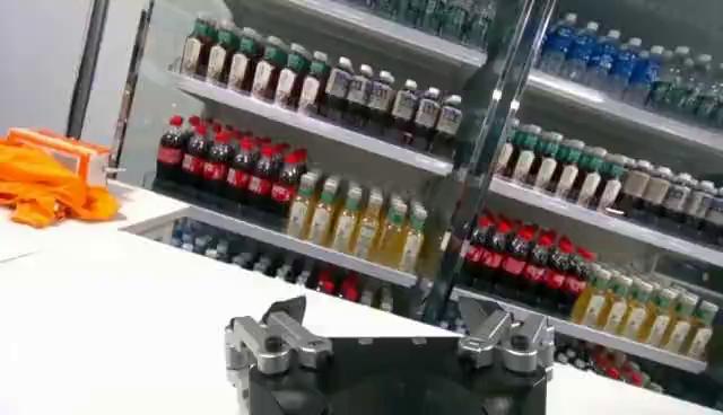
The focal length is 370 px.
[INFO] pixel (x=260, y=232) z distance from camera (metres): 1.12
[INFO] pixel (x=380, y=46) distance from viewpoint (metres): 1.29
[INFO] pixel (x=203, y=170)/pixel (x=323, y=268) closer to camera: pixel (x=203, y=170)
